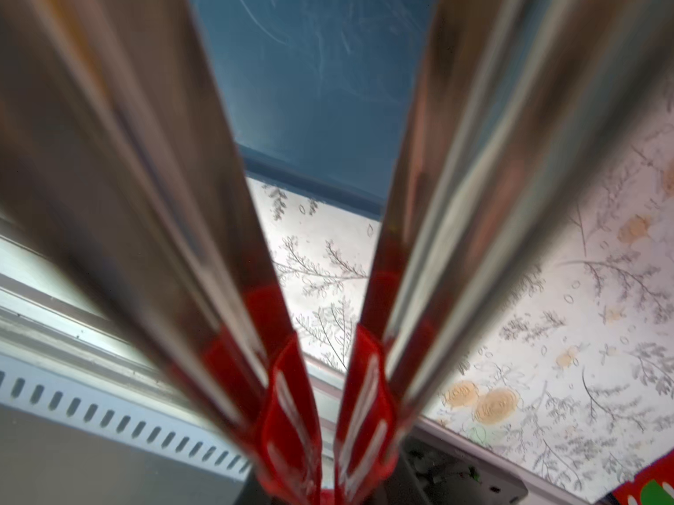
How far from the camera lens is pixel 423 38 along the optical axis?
0.448 feet

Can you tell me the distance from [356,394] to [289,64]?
13.2 cm

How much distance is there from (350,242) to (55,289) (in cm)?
16.8

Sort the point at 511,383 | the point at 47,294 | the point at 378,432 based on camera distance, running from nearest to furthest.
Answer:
the point at 378,432, the point at 47,294, the point at 511,383

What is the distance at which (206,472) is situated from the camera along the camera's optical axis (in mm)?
232

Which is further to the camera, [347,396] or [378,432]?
[347,396]

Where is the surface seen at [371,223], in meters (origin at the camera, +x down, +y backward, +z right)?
(-0.016, -0.175, 0.020)

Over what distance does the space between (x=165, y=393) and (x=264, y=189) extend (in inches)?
5.88

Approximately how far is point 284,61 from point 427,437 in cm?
28.2

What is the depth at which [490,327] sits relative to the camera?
222mm

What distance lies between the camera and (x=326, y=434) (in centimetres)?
24.2

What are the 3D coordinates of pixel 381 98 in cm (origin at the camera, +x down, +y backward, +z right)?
(-7.0, -14.4, 2.1)

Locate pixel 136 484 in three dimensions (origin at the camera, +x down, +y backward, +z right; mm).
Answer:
(169, -223, -157)

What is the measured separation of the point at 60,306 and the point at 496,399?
1.058 ft

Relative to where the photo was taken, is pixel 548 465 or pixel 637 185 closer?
pixel 637 185

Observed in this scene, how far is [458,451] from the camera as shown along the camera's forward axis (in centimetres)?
27.5

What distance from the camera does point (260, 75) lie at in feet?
0.429

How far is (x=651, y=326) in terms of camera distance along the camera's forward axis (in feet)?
0.840

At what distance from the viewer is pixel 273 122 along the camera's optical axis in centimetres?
14.0

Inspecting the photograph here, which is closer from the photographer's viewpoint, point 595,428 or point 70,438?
point 70,438

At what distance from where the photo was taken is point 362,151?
15.3 centimetres

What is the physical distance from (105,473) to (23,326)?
12.6 cm

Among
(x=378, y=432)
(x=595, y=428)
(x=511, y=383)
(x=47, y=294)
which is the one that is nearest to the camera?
(x=378, y=432)
